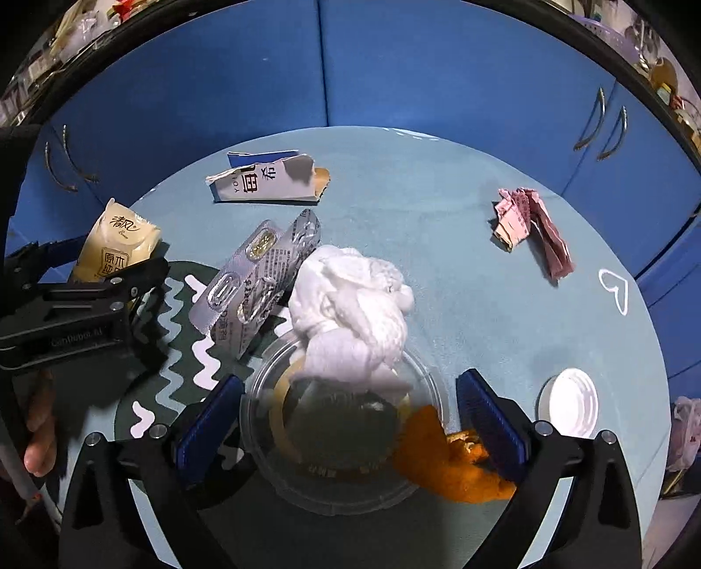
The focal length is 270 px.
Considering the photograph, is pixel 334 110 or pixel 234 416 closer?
pixel 234 416

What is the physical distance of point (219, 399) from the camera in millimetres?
85

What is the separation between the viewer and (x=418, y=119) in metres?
0.239

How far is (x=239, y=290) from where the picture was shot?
10.1 cm

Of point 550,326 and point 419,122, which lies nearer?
point 550,326

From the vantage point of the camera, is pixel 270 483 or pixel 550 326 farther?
pixel 550 326

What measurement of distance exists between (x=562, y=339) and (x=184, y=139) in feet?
1.277

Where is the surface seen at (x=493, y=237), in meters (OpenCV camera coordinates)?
(0.093, -0.040, 0.155)

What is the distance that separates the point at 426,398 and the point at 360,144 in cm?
20.8

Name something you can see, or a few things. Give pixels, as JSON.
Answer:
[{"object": "clear plastic cup", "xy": [346, 438]}]

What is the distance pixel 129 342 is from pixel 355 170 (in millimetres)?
184

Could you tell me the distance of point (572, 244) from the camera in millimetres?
156

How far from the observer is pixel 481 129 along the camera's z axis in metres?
0.242

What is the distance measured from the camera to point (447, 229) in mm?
157

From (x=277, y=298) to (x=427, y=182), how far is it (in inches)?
5.43

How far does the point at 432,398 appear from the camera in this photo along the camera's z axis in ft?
0.360

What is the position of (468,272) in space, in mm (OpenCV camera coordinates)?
(67, -15, 142)

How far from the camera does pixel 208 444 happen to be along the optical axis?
0.071 m
